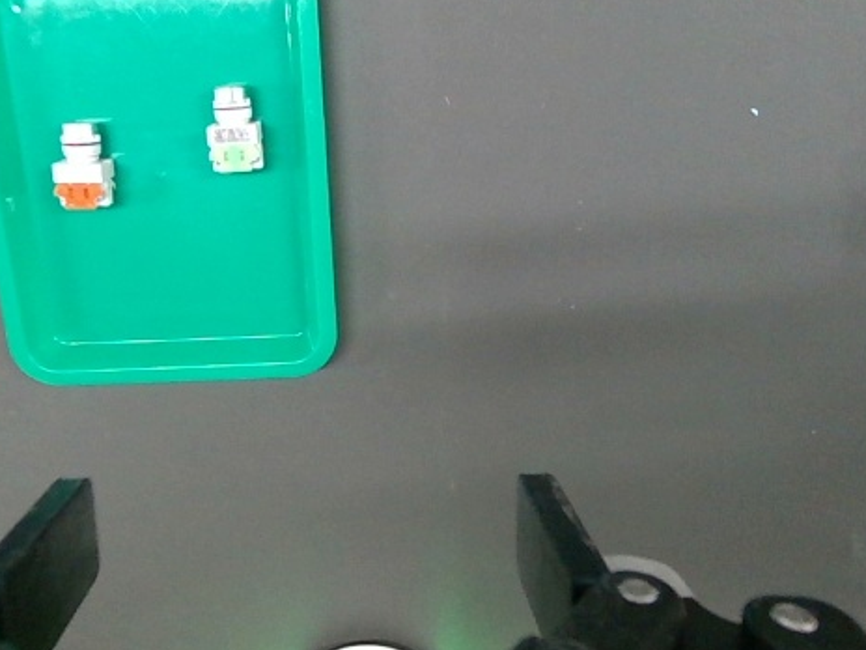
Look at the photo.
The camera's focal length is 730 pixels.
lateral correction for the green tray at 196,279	Left
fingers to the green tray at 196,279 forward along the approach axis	42.5 centimetres
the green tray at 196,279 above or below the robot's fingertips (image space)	Above
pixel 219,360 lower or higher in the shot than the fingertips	Higher
